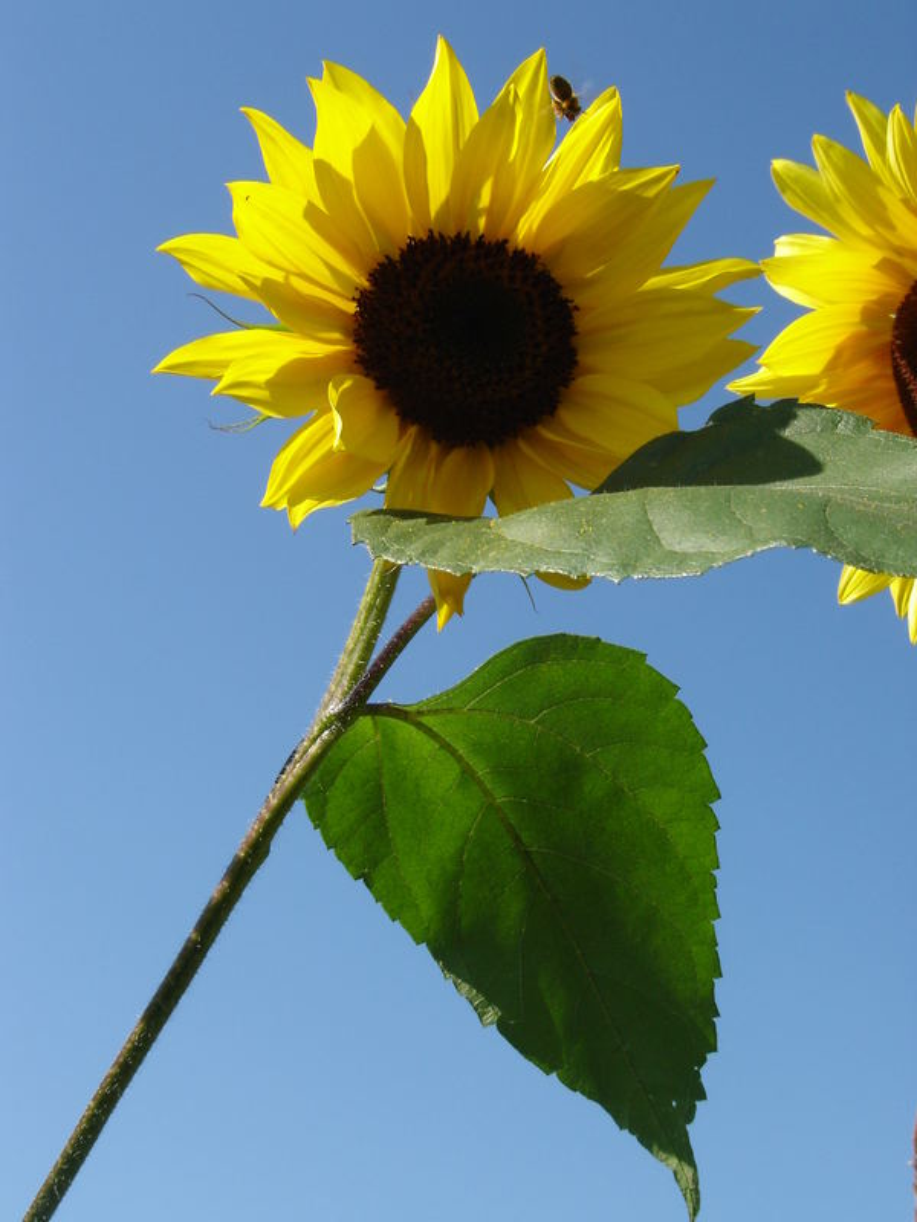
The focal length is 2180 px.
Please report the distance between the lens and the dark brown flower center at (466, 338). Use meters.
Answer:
0.58 meters
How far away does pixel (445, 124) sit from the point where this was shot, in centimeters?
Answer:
54 centimeters
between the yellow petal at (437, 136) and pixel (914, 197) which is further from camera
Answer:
Pixel (914, 197)
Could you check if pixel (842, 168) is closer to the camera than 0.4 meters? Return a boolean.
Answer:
False
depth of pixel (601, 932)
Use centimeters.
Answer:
52 centimeters
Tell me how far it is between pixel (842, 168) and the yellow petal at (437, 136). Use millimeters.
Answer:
147 millimeters
